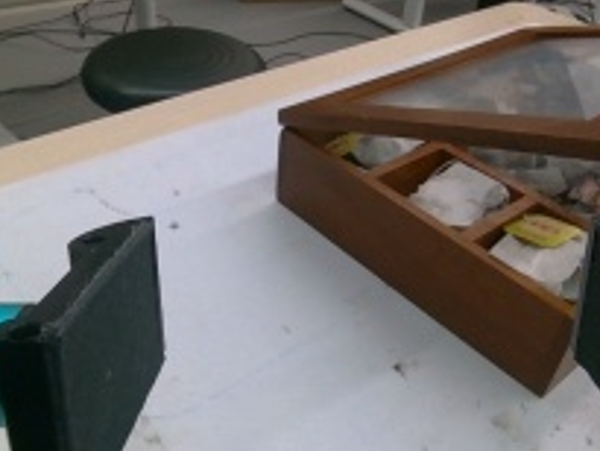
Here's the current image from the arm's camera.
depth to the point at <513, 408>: 28 cm
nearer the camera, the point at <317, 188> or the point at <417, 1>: The point at <317, 188>
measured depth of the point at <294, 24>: 248 cm
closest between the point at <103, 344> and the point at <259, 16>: The point at <103, 344>
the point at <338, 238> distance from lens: 36 cm
